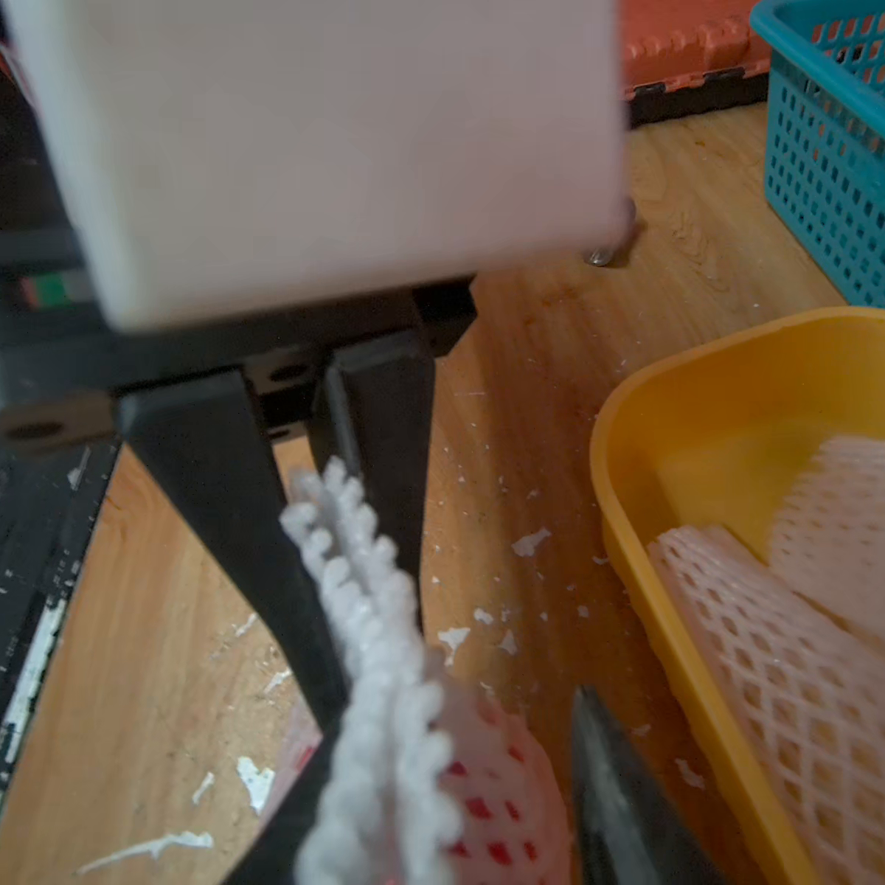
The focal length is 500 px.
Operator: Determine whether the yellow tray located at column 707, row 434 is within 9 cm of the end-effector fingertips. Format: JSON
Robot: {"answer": false}
